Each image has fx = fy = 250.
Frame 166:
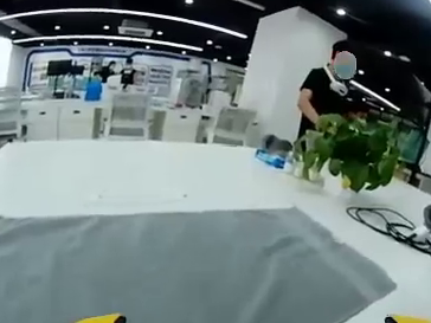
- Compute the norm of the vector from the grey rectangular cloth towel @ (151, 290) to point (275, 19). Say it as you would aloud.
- four hundred thirty-one centimetres
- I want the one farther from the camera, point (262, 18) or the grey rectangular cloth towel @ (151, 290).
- point (262, 18)
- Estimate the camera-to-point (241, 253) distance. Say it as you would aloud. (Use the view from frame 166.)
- forty centimetres
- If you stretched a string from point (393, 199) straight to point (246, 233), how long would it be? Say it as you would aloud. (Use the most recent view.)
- eighty-eight centimetres
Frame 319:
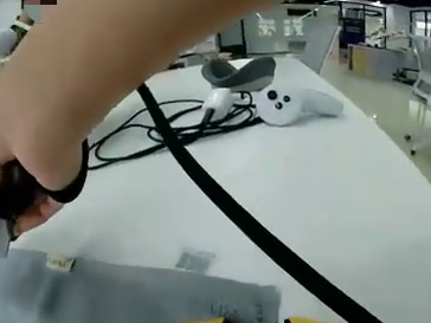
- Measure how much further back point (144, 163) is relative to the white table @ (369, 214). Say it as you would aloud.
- fifteen centimetres
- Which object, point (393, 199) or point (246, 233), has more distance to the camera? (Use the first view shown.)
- point (393, 199)
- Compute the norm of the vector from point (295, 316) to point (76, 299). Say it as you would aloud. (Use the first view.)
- twenty-eight centimetres
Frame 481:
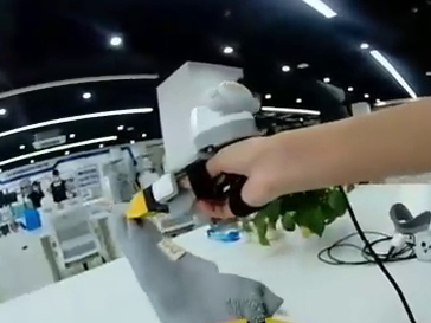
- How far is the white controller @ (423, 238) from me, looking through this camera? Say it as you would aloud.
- forty-eight centimetres
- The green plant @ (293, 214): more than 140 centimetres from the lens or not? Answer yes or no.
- no
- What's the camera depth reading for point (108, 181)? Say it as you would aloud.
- three hundred fifty-two centimetres
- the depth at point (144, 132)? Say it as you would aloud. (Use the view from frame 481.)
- six hundred twenty-nine centimetres
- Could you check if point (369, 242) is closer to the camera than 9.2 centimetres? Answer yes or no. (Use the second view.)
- no
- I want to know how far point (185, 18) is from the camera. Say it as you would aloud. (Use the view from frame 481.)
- two hundred ninety-one centimetres
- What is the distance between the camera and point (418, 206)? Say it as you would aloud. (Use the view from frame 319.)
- sixteen centimetres
